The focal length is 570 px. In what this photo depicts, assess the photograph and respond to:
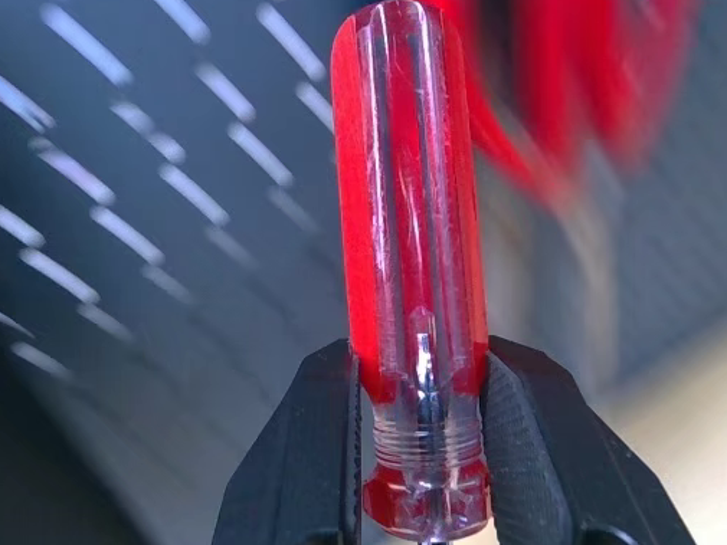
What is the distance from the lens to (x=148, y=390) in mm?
192

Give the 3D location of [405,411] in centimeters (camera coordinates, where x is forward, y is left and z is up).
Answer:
(8.9, -0.7, -2.2)

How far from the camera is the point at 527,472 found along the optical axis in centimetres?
6.9

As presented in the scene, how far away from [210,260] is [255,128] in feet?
0.141

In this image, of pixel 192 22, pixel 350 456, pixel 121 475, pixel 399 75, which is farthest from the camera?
pixel 121 475

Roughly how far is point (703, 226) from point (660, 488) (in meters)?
0.196

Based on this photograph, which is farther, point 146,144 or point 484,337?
point 146,144

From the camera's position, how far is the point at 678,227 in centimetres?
22.0

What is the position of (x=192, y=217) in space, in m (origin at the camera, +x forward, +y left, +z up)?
(0.168, 0.050, 0.016)

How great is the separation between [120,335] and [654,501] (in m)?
0.162

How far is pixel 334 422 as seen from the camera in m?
0.074

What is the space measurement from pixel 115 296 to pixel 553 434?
0.146 meters

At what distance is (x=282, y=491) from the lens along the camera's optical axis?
0.205 ft

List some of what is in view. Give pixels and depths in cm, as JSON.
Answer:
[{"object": "slim red-handled screwdriver", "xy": [409, 227], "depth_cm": 9.1}]

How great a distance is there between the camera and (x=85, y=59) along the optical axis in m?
0.145

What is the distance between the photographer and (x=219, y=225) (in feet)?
0.560

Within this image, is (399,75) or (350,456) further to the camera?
(399,75)

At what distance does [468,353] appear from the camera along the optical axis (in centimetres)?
9.0
